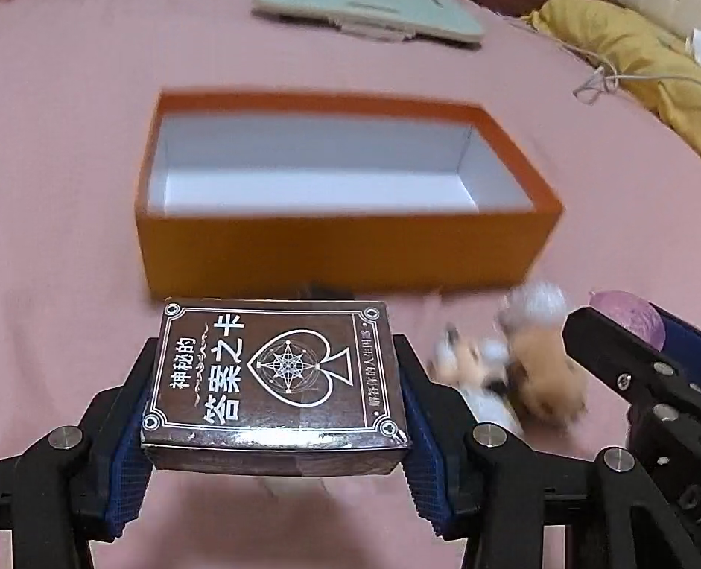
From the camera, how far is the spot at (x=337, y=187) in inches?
Relative to the camera, the spot at (x=337, y=187) sits at a depth of 13.1 in.
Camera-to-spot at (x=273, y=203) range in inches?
The z-distance from the camera to the spot at (x=273, y=203) is 12.0 in.
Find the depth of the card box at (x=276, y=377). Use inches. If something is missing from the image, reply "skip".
Relative to the camera, the card box at (x=276, y=377) sits at a depth of 3.8 in.
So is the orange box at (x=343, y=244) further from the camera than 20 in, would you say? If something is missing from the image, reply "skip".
No.
